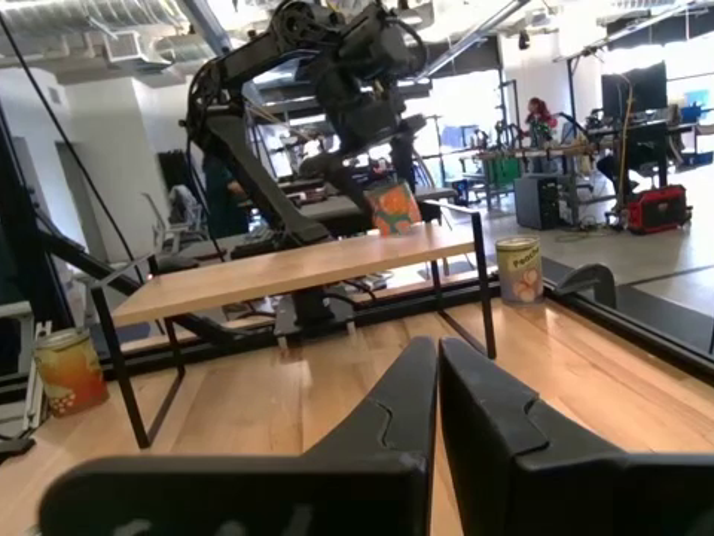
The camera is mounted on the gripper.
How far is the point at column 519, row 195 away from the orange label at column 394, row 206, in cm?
489.2
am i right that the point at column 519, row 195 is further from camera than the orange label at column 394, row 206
yep
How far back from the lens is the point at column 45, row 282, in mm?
704
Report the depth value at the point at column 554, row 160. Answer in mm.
4836
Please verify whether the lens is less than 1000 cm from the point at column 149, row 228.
yep
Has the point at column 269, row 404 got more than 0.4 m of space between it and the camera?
yep
